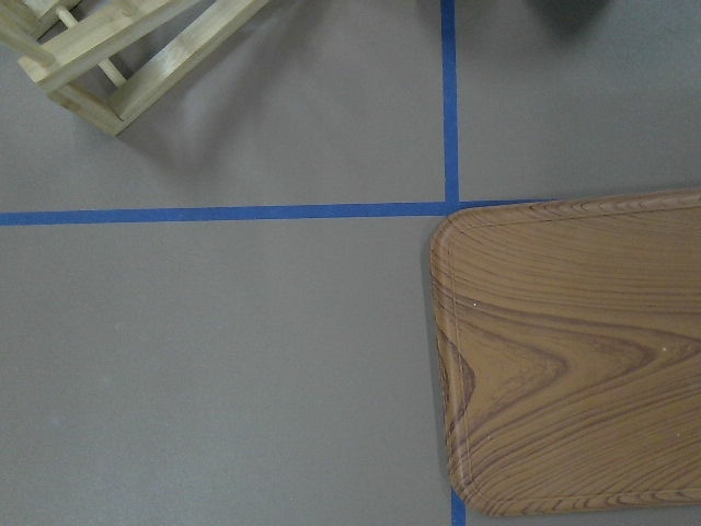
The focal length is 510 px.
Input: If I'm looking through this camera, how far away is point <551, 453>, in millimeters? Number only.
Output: 346
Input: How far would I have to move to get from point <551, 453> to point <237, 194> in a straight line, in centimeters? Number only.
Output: 28.7
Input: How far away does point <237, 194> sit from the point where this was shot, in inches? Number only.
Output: 14.8
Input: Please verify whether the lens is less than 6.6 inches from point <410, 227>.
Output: no
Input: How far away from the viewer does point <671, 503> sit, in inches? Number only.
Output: 13.4
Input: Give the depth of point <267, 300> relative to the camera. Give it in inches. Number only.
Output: 14.7
